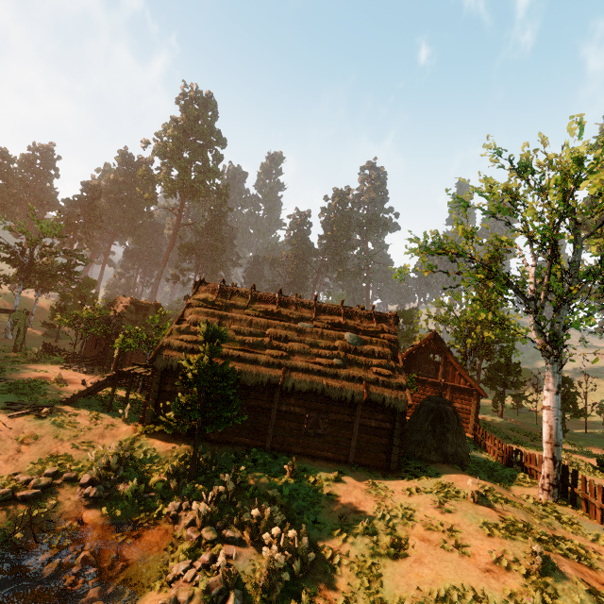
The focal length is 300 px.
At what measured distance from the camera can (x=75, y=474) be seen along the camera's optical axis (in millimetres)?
11055

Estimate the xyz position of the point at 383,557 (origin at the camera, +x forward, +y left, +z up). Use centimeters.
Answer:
(875, -237, -740)

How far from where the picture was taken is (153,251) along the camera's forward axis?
70.4 m

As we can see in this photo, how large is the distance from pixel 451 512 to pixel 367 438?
5.07 m

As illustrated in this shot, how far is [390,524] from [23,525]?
1108 centimetres

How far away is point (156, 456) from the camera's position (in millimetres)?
12711

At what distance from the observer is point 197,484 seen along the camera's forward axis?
11.6m

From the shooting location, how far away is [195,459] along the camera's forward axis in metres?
12.0

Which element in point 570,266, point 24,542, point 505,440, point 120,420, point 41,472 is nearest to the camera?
point 24,542

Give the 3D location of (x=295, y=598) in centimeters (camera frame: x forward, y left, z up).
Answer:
(783, 16, -770)

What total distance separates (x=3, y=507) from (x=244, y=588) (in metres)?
7.61

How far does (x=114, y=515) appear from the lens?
10.0 meters

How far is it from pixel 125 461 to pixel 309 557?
8.26m

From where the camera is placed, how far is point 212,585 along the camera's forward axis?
7.34 m

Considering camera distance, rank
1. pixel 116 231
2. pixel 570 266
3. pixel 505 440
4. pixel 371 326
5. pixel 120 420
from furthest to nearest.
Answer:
pixel 116 231
pixel 505 440
pixel 371 326
pixel 120 420
pixel 570 266

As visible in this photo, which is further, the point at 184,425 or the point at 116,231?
the point at 116,231

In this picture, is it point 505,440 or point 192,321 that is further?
point 505,440

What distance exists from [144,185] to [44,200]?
18838mm

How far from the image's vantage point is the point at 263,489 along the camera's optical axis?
467 inches

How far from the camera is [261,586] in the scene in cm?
797

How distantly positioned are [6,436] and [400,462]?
16.8 metres

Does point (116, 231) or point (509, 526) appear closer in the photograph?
point (509, 526)

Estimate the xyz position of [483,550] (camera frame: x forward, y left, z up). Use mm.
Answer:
(8250, -4963, -6793)
